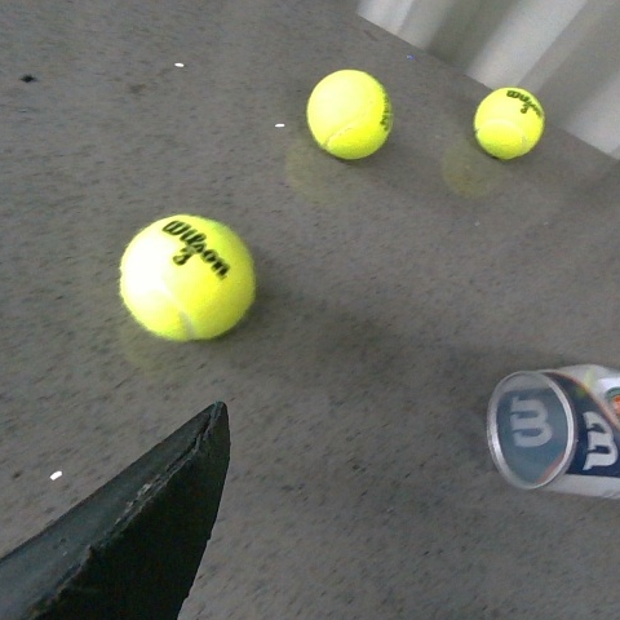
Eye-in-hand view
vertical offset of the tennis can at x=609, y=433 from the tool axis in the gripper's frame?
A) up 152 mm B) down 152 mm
B)
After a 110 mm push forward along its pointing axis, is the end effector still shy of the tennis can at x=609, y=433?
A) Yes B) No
A)
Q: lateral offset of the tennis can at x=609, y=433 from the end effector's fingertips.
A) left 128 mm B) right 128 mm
B)
